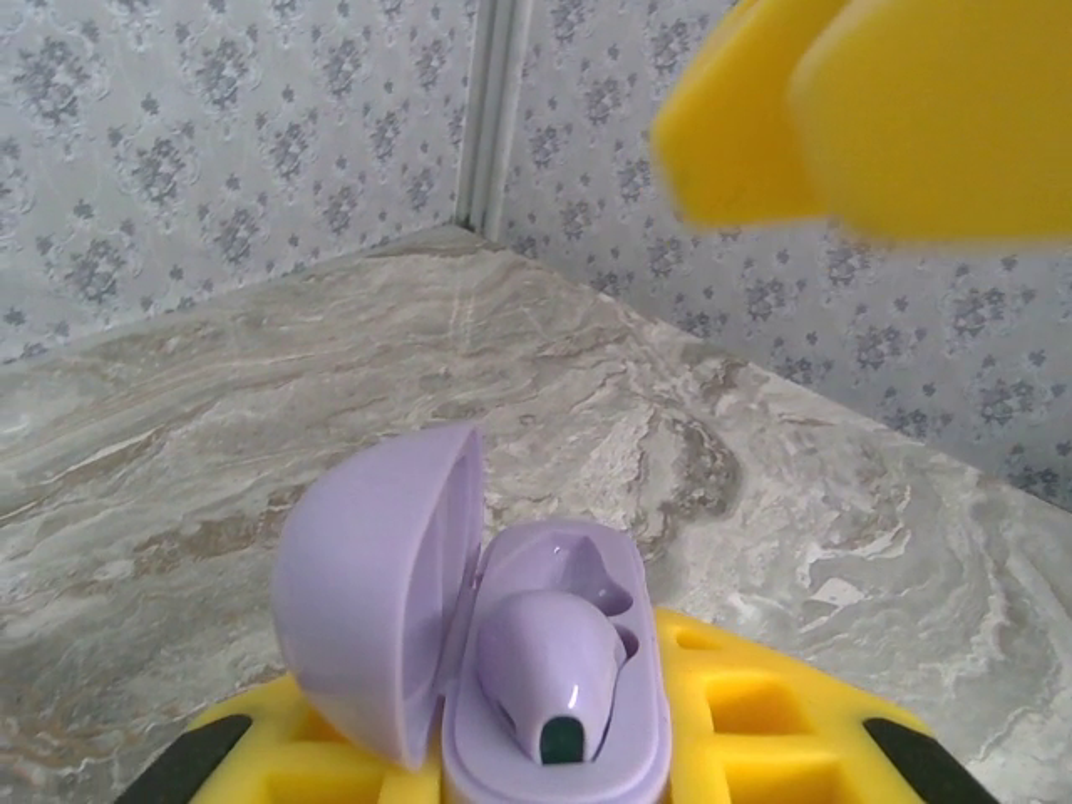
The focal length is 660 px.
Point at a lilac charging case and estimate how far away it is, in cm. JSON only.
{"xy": [372, 587], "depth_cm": 5.4}
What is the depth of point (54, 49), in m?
0.400
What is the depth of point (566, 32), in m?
0.669
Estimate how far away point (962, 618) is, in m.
0.403
